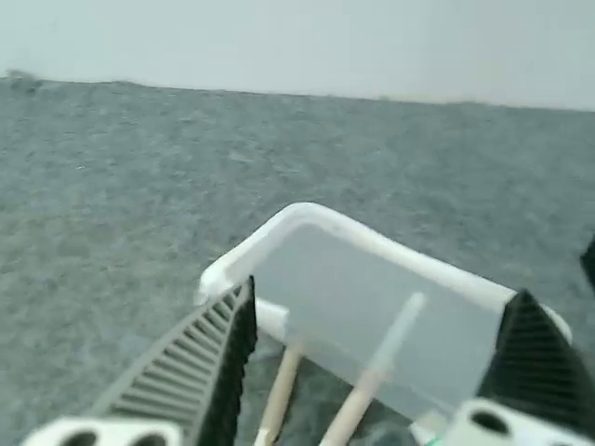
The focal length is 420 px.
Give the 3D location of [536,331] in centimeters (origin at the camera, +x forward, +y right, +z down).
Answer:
(10.5, 6.0, 2.6)

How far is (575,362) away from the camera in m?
0.092

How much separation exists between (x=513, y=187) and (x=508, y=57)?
16.1 cm

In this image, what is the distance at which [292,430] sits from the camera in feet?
0.745

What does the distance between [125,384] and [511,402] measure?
0.078 m

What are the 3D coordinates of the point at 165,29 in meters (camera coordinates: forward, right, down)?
(0.422, -0.132, -0.198)

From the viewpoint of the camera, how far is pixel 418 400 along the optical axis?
24.4 cm

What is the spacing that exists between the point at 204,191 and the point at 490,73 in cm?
34.1

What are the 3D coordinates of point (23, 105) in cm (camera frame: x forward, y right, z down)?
(38.9, -25.3, -11.3)

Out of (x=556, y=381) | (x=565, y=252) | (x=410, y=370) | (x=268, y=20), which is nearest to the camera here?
(x=556, y=381)

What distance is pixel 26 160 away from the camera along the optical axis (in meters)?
0.342

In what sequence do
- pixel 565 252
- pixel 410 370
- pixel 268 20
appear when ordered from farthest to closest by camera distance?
1. pixel 268 20
2. pixel 565 252
3. pixel 410 370

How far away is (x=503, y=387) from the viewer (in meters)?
0.090

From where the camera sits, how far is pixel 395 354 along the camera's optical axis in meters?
0.259

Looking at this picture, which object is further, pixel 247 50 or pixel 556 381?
pixel 247 50

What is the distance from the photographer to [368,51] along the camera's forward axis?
17.47 inches

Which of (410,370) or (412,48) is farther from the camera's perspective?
(412,48)

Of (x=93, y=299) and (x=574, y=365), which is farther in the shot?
(x=93, y=299)

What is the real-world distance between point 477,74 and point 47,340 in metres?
0.469

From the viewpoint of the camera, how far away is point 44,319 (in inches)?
9.99

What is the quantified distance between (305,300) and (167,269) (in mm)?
97

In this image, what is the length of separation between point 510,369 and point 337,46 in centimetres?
40.8

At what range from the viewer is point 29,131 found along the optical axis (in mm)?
365
